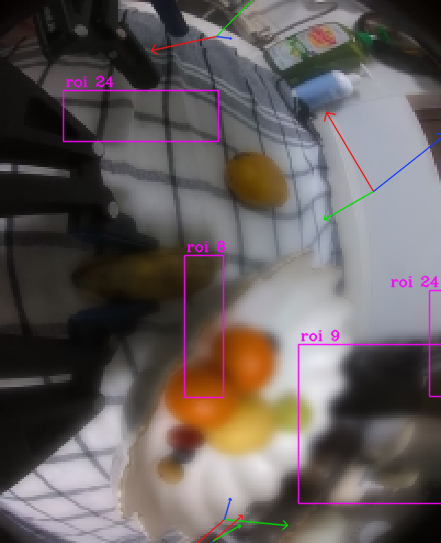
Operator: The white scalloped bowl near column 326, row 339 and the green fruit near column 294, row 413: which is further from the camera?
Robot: The white scalloped bowl is further away.
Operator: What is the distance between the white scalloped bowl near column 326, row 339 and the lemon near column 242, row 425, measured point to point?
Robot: Just about 15.4 centimeters.
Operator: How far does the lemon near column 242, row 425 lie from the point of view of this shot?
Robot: Approximately 11.7 centimeters.
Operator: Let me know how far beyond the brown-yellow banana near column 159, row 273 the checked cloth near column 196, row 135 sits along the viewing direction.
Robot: The checked cloth near column 196, row 135 sits 4.4 centimeters further back.
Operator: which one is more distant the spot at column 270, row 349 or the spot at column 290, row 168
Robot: I'd go with the spot at column 290, row 168.
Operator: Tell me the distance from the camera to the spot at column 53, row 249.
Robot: 9.4 centimeters from the camera.
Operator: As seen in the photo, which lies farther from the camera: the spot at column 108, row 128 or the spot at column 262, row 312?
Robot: The spot at column 262, row 312, by depth.
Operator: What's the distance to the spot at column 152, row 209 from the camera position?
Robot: The camera is 13.1 centimeters from the spot at column 152, row 209.
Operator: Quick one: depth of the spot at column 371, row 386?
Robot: Estimated at 24.4 centimeters.
